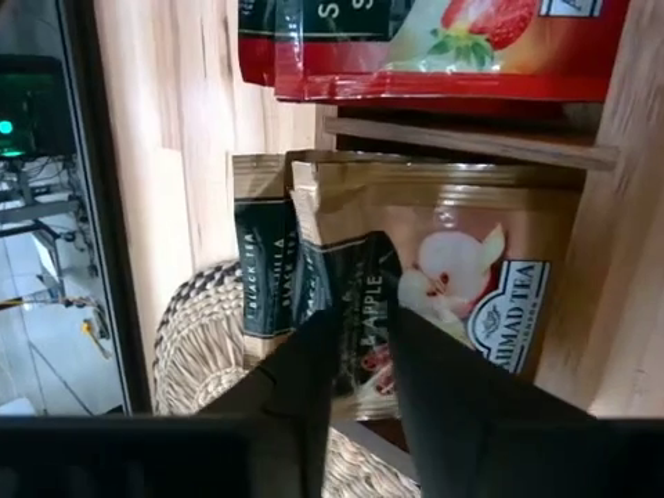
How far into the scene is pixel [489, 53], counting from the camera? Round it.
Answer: Measured from the camera, pixel [489, 53] is 0.1 m away.
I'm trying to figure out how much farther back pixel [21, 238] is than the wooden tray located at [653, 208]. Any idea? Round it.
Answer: Relative to the wooden tray located at [653, 208], pixel [21, 238] is further back by 3.0 m.
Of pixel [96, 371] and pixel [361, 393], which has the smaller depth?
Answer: Comparing how far pixel [96, 371] and pixel [361, 393] are from the camera, the nearer is pixel [361, 393].
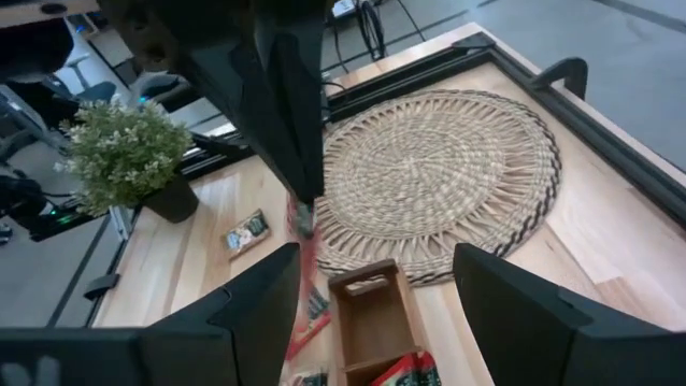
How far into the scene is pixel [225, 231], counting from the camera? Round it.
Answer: Measured from the camera, pixel [225, 231] is 0.6 m away.
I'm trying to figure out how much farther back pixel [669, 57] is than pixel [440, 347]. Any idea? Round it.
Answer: Relative to pixel [440, 347], pixel [669, 57] is further back by 1.3 m.
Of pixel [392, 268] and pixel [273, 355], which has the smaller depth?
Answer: Comparing how far pixel [392, 268] and pixel [273, 355] are from the camera, the nearer is pixel [273, 355].
